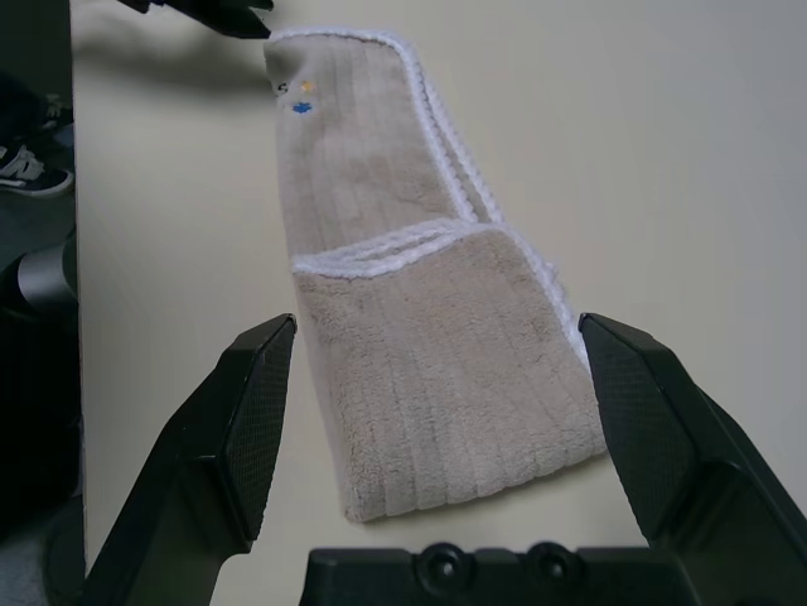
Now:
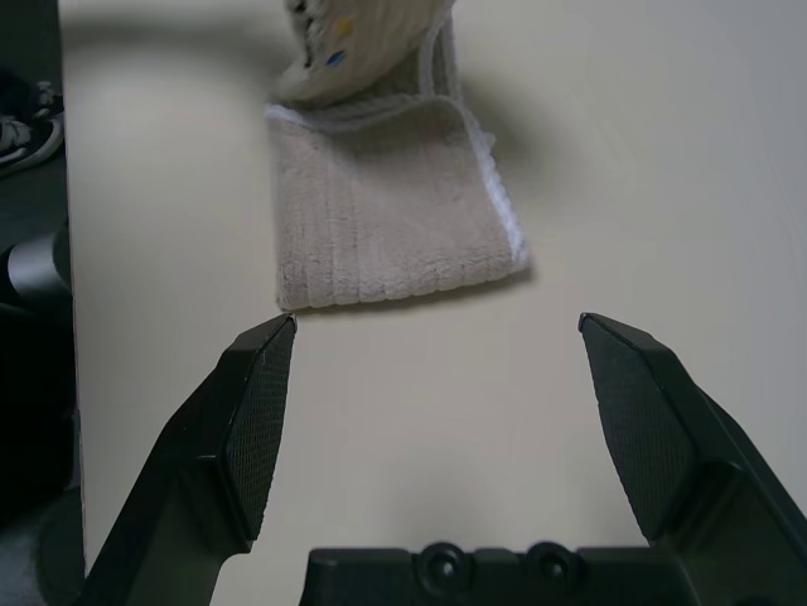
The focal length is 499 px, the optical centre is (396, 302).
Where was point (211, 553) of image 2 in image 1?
on the gripper
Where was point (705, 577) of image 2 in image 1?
on the gripper
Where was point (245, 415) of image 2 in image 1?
on the gripper
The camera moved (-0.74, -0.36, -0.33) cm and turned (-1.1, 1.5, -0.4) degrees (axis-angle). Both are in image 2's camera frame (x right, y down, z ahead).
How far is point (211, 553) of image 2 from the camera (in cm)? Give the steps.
Same point in image 1: it moves with the camera, so can't triangulate
Estimated depth ≈ 8.1 cm
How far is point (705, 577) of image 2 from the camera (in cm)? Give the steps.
Same point in image 1: it moves with the camera, so can't triangulate
Estimated depth ≈ 8.0 cm
